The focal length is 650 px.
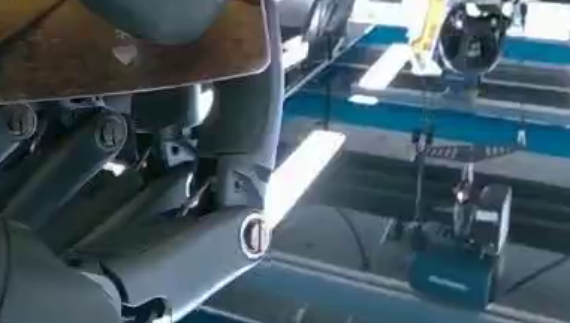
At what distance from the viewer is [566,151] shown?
432.2 centimetres

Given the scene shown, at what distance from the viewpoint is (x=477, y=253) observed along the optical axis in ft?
7.200

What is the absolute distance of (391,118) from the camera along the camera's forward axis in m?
4.565

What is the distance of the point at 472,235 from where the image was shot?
87.18 inches

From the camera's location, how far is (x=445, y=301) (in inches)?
88.59
